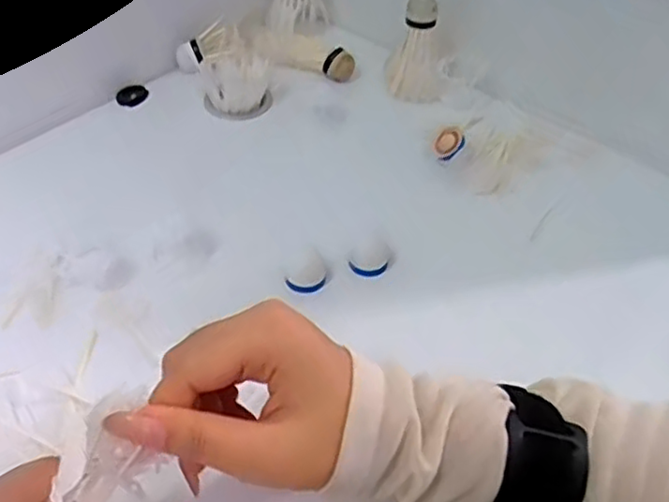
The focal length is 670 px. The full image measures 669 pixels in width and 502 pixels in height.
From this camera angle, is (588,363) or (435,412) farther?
(588,363)

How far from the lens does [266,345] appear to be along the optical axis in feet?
0.878

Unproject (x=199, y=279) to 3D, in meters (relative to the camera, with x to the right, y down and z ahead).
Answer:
(-0.088, 0.018, 0.431)

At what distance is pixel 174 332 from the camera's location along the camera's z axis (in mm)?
408

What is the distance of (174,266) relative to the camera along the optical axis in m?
0.431

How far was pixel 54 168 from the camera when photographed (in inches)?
19.16

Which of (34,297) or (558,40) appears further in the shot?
(558,40)

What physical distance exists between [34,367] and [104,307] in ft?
0.175

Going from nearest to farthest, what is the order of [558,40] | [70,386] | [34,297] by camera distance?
[70,386] → [34,297] → [558,40]

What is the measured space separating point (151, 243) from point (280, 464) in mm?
221

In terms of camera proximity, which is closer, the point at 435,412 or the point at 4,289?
the point at 435,412

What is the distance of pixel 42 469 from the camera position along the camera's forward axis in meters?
0.248

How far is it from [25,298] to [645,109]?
18.29 inches

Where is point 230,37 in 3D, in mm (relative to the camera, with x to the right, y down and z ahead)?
(-94, -193, 605)

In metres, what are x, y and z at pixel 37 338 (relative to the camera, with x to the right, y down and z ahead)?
(-0.174, 0.051, 0.391)

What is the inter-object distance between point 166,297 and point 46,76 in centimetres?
39.6

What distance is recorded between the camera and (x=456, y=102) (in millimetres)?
587

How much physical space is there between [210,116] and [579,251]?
320 mm

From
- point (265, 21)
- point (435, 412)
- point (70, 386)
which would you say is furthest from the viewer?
point (265, 21)

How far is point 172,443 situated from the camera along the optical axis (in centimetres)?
26.0

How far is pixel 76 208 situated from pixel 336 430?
281 mm

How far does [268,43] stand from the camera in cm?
62.6

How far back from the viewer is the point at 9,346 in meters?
0.386
